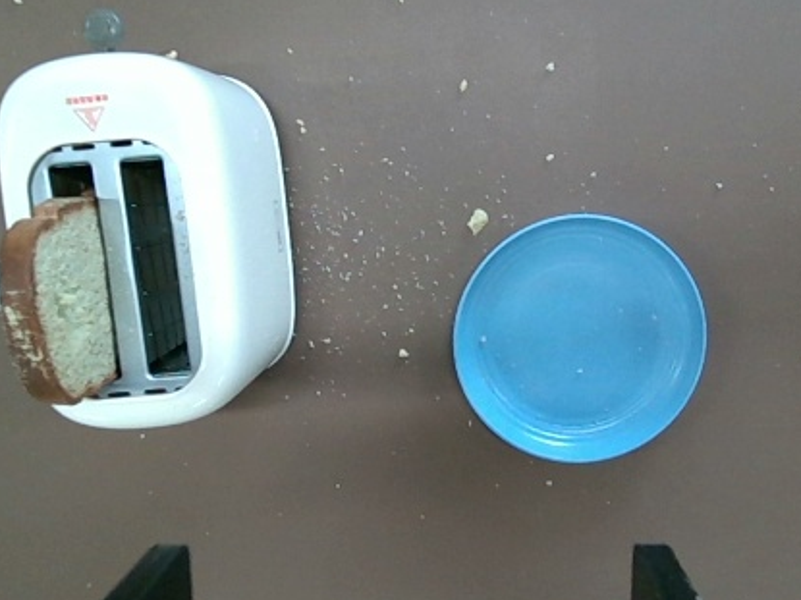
1. quick q: the blue plate located at 581,332 or the bread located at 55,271, which is smaller in real life?
a: the bread
b: the blue plate
a
2. With respect to the image's vertical axis, is the blue plate located at 581,332 displaced down or up from the toaster?
a: down
b: up
a
3. Horizontal direction for moving the bread to the blue plate located at 581,332? (left/right)
a: left
b: right
b
4. If someone dragged the blue plate located at 581,332 to the bread, would that drag bring the object closer to the camera or farther from it?
a: farther
b: closer
b
5. The bread doesn't move. Which direction in the frame, up or down, does the toaster have to travel to reach it?
a: down
b: up
a
6. Which side of the image would the toaster move toward on its way to the blue plate located at 581,332, the left or the right?
a: right
b: left
a
